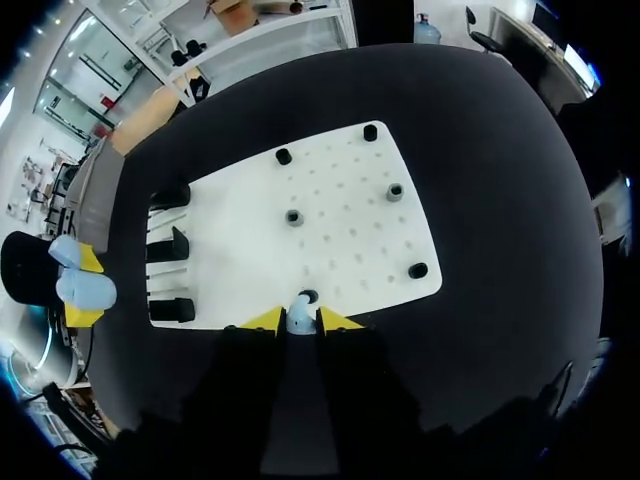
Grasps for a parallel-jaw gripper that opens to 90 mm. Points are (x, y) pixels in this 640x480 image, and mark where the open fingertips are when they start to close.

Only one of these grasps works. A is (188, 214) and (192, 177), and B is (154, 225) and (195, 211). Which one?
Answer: A

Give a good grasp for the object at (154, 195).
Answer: [[172, 218], [176, 186]]

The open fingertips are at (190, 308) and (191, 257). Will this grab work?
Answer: No

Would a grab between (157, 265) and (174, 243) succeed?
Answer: No

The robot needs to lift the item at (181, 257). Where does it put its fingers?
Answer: [[170, 269], [171, 237]]

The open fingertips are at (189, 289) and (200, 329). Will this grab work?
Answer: Yes

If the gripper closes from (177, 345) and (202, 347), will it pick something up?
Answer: No

